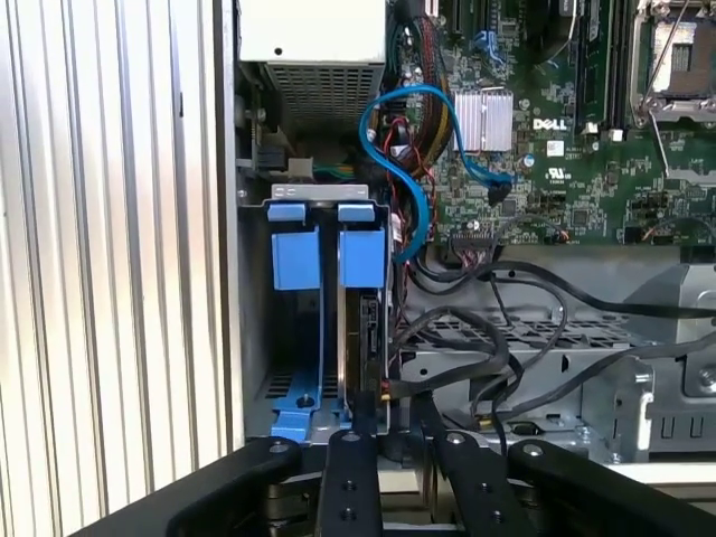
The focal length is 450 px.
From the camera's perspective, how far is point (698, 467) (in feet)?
0.695

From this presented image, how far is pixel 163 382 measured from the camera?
362 mm

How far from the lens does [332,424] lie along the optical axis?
8.76 inches

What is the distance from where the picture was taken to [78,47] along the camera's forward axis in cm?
33.3

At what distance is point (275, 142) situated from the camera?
0.233 meters

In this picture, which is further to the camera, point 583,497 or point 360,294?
point 360,294

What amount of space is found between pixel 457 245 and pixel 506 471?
0.845 ft

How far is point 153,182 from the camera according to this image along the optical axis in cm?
34.7

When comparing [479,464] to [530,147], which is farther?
[530,147]

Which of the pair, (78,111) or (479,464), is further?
(78,111)

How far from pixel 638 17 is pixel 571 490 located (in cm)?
37.7

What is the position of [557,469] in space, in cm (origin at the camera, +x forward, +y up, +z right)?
(9.2, -4.1, 4.2)

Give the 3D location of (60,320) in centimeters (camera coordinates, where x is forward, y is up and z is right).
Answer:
(35.3, -3.7, -23.8)

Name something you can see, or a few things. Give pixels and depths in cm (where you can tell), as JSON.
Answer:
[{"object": "blue cable", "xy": [414, 190]}, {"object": "ribbed bench", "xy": [113, 281], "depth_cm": 35.2}, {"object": "case wall", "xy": [229, 281], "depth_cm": 19.0}, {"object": "circuit board", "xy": [559, 168], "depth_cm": 34.1}, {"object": "drive cage", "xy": [252, 295], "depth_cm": 23.5}, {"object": "black wires", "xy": [537, 283]}]

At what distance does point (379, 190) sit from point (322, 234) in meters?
0.084

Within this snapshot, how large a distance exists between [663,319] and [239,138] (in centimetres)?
27.8

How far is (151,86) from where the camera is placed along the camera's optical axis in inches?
13.37

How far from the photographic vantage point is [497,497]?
81 mm
